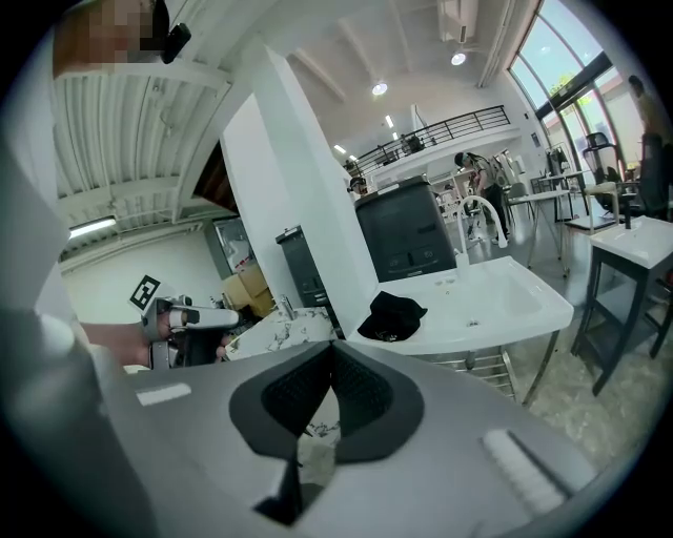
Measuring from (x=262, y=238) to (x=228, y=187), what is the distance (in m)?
1.672

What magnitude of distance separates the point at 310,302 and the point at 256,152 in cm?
178.1

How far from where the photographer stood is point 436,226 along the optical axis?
2.896 feet

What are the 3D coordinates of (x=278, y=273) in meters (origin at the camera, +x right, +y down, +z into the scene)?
(-0.558, 0.075, 1.566)

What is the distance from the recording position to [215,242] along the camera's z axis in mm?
1997

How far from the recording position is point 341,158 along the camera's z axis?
16.772ft

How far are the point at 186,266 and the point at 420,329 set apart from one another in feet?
11.863

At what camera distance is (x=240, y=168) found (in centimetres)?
136.0

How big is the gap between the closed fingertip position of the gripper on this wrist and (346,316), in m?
0.804

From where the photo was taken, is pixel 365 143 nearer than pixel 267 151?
No

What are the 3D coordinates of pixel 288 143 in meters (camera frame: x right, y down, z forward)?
(-0.227, -0.629, 0.680)

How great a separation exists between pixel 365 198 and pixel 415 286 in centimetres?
61.2

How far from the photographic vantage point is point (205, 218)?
275.0cm

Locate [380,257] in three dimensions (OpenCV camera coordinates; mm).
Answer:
(332, -59, 1095)

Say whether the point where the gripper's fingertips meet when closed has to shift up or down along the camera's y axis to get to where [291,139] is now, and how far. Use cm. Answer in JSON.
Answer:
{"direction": "up", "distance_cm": 69.4}

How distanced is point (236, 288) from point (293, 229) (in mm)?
901

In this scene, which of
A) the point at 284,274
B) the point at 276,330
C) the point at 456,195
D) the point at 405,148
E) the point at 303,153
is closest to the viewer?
the point at 303,153

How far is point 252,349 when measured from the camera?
89.1 cm

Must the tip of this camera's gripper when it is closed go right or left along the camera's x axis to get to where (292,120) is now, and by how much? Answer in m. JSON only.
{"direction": "left", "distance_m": 0.196}

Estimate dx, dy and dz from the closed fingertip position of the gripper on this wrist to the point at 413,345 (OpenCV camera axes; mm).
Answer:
(241, 176, 300)

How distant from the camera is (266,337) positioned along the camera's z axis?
3.258 feet

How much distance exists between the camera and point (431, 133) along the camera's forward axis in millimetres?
4002

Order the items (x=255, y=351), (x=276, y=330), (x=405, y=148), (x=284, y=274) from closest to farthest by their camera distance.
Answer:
(x=255, y=351)
(x=276, y=330)
(x=284, y=274)
(x=405, y=148)

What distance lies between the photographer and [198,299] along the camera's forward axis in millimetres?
2301

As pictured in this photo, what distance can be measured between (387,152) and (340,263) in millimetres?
5958

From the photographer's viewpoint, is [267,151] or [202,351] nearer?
[202,351]

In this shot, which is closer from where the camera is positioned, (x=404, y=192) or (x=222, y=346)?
(x=222, y=346)
